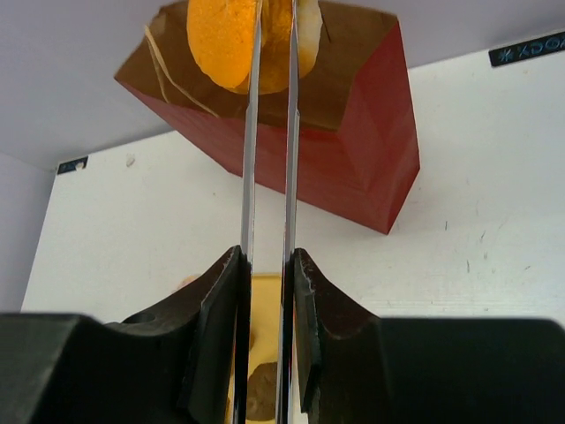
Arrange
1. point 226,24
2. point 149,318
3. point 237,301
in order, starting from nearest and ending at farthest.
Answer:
point 149,318, point 237,301, point 226,24

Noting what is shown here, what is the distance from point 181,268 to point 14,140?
1.793ft

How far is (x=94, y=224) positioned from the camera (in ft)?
2.517

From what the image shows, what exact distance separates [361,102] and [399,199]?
0.219 metres

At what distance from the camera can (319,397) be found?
6.8 centimetres

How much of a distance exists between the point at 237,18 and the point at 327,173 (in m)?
0.204

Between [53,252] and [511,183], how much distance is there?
91.3cm

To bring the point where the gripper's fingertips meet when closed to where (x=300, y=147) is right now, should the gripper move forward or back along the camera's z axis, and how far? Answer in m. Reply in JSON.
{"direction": "forward", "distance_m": 0.175}

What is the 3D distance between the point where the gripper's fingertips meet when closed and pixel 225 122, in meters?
0.225

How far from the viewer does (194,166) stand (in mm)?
695

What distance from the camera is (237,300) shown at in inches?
5.06

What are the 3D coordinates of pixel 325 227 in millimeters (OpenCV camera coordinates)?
(66, 16, 538)

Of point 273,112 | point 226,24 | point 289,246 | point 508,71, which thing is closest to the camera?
point 289,246

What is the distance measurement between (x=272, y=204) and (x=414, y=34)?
33.8 centimetres

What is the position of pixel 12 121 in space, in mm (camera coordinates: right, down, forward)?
(-582, -206, 737)

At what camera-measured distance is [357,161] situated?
12.36 inches

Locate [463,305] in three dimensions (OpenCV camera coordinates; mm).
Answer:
(225, 110, 428)

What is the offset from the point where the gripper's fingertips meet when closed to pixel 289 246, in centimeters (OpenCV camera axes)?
(0.9, -0.4, 0.2)

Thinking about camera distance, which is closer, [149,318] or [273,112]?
[149,318]

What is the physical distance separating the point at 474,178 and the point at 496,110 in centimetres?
10.8

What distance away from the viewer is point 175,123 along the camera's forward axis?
0.454 metres

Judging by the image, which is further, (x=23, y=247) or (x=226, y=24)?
(x=23, y=247)

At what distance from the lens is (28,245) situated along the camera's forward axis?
85.5cm

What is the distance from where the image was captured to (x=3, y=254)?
0.803 m

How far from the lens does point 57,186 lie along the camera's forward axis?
0.875 meters

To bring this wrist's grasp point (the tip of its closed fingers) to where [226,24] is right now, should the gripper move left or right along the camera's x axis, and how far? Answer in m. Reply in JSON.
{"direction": "left", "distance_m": 0.025}

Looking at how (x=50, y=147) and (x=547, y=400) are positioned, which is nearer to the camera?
(x=547, y=400)
